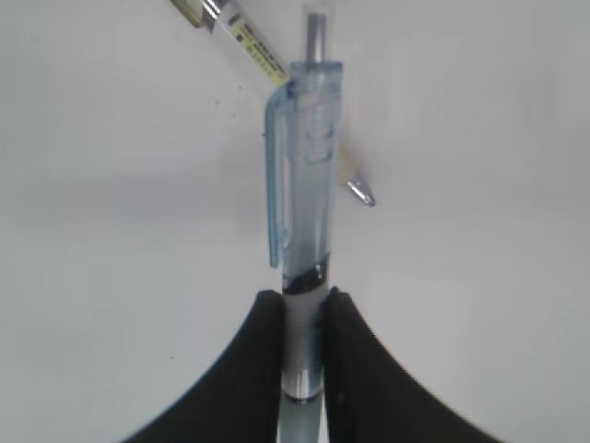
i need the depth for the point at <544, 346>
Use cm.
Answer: 21.4 cm
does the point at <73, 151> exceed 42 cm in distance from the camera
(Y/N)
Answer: N
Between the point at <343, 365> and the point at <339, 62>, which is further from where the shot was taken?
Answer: The point at <339, 62>
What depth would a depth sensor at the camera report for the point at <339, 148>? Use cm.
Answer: 17.1 cm
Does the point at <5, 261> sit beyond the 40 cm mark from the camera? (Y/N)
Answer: N
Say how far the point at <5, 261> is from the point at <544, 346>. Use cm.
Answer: 24.3 cm
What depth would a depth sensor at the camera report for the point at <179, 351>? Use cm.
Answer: 21.2 cm
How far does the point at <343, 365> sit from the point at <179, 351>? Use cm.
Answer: 14.7 cm
